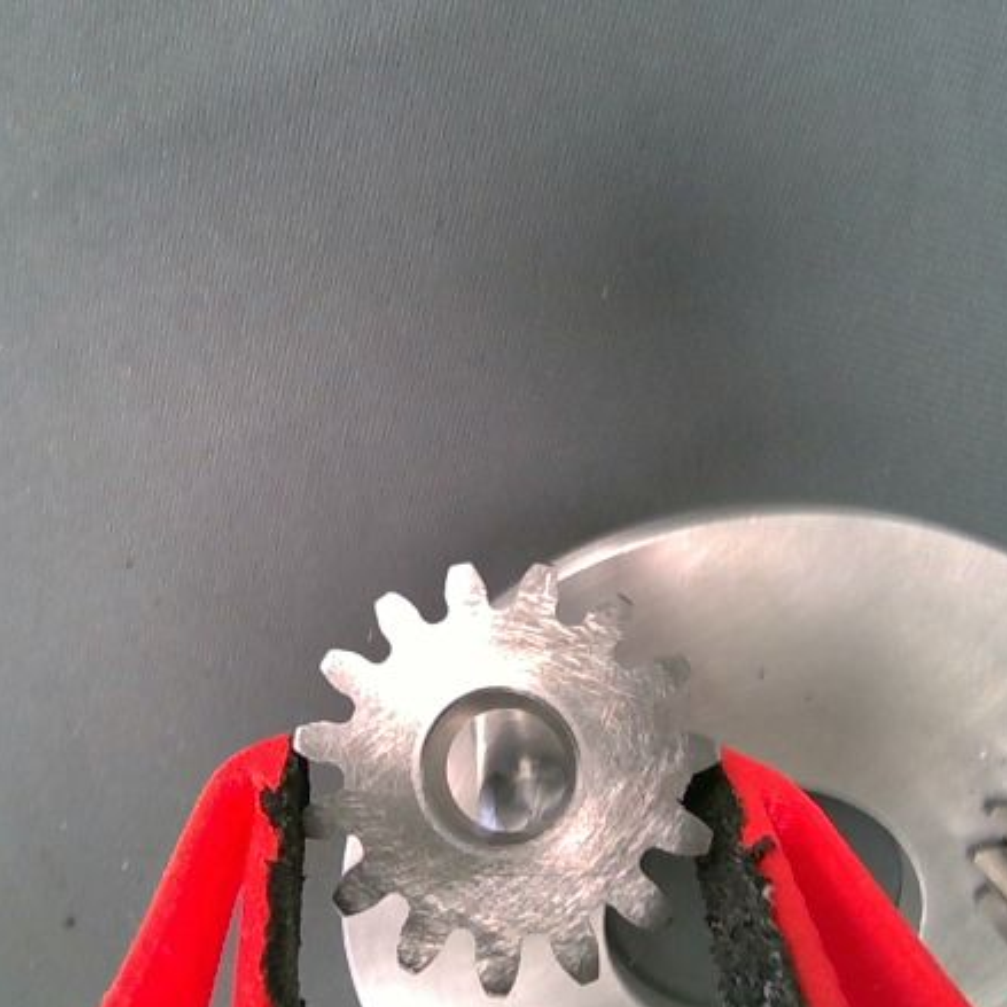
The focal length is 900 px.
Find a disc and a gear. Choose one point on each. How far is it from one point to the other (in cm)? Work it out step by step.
Disc: pixel (854, 645), depth ~ 12.7 cm
Gear: pixel (581, 863), depth ~ 8.4 cm
Offset across the image ~ 5.0 cm
Depth offset = 12.7 - 8.4 = 4.3 cm
Distance = sqrt(offset across the image**2 + depth offset**2) = sqrt(5.0**2 + 4.3**2) = 6.6 cm
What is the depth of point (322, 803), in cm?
8.7
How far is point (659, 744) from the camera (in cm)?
8.3
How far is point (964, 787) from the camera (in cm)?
13.2
